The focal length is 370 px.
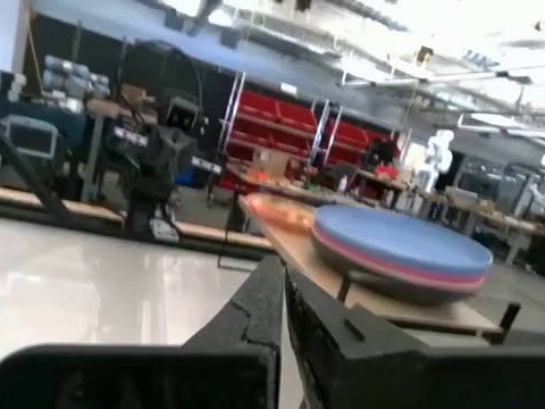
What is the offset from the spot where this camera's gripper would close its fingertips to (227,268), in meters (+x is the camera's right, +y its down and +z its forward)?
(-0.088, 0.103, 0.585)

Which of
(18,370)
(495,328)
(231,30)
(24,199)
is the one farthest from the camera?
(231,30)

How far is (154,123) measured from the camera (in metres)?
0.568

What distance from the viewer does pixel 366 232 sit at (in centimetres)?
48.1

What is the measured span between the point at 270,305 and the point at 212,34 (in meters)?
4.824

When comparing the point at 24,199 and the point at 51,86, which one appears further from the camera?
the point at 51,86

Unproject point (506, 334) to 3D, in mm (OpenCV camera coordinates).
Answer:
(231, 129, 382)

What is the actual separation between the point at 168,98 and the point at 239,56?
423.5 centimetres

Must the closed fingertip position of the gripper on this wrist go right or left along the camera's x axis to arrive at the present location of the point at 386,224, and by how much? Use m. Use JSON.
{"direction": "right", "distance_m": 0.149}

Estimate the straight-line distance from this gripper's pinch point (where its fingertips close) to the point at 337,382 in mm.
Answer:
51

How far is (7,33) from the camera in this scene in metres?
3.467

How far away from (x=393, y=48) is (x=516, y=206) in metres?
2.644

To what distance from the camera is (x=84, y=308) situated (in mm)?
436

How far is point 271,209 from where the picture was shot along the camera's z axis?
578mm

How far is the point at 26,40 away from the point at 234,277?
401.5cm

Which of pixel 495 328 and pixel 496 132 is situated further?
pixel 496 132

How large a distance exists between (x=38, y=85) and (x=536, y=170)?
562.3 centimetres

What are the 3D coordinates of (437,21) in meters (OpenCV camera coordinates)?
(1.643, -1.836, 3.817)

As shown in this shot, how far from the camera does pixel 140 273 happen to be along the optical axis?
0.568 meters

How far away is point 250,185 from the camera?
127.98 inches

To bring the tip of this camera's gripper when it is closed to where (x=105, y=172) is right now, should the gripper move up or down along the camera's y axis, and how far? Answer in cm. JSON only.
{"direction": "up", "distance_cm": 28.4}

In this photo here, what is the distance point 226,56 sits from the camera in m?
4.446

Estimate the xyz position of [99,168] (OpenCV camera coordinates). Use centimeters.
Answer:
(-132.8, -27.4, 271.1)

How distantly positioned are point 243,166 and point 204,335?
3.584m

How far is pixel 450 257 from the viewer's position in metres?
0.427

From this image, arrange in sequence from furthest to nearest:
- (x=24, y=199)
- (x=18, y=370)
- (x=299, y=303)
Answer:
1. (x=24, y=199)
2. (x=299, y=303)
3. (x=18, y=370)

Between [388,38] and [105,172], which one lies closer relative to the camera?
[105,172]
